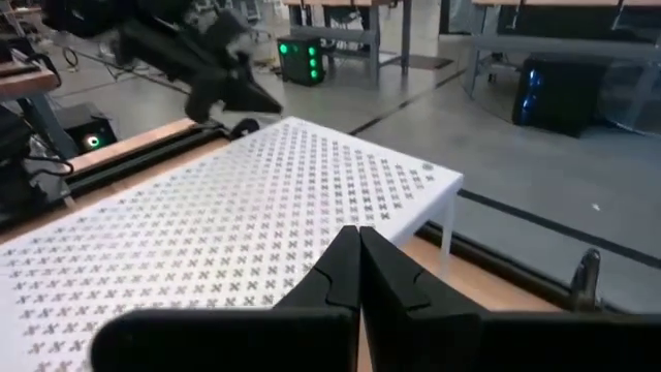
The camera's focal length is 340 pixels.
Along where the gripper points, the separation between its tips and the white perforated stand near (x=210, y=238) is 122 millimetres.
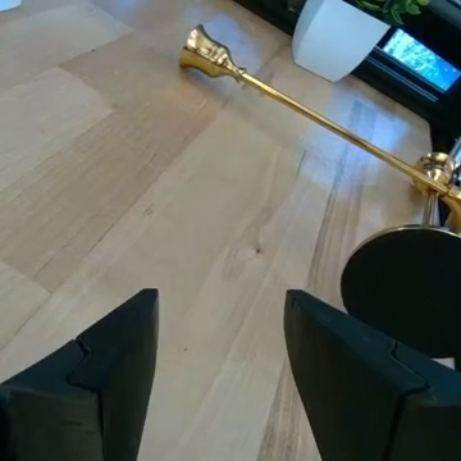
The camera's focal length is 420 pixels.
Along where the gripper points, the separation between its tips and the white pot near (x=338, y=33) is 329 millimetres.
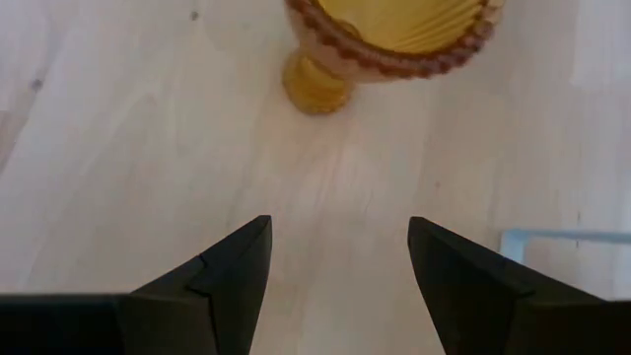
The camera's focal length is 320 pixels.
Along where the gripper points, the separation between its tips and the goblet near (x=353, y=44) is 12 millimetres.
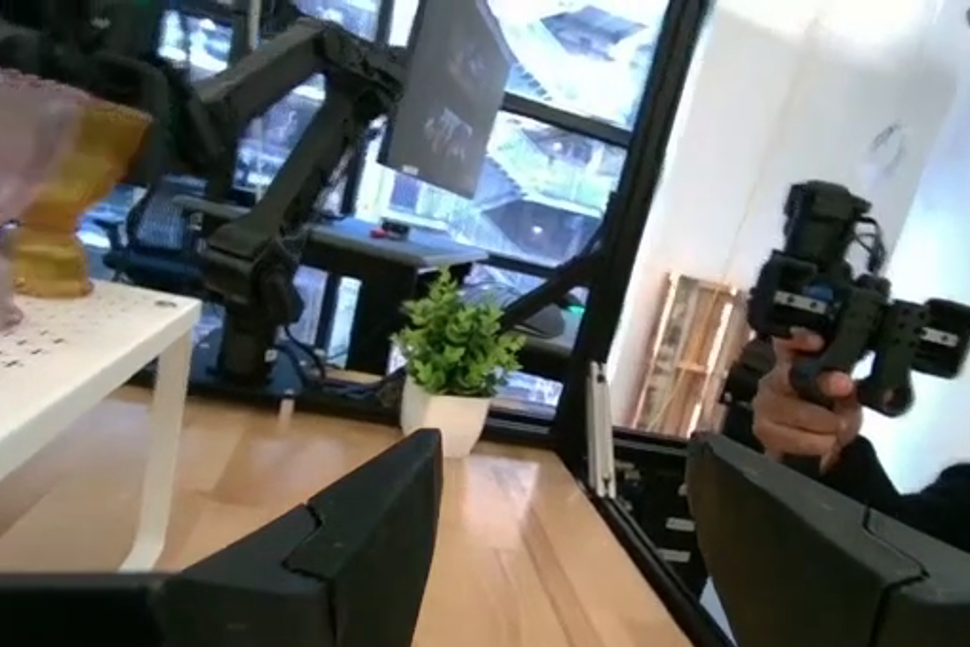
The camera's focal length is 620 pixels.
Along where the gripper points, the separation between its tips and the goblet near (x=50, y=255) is 181 millimetres.
